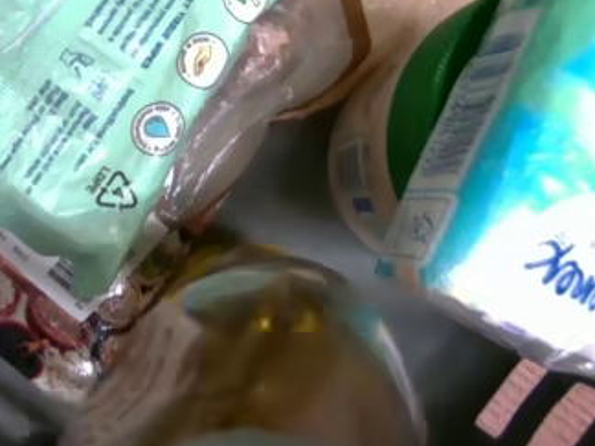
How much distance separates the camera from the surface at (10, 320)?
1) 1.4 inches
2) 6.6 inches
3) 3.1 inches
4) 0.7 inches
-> 2
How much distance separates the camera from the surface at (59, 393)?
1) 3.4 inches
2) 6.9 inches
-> 2
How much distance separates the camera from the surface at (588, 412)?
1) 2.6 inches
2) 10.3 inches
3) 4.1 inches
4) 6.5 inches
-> 4
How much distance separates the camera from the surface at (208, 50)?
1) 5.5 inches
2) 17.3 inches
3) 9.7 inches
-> 1
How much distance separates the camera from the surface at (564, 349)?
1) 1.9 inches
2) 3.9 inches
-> 2
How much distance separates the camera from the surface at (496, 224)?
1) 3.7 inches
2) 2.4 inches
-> 1
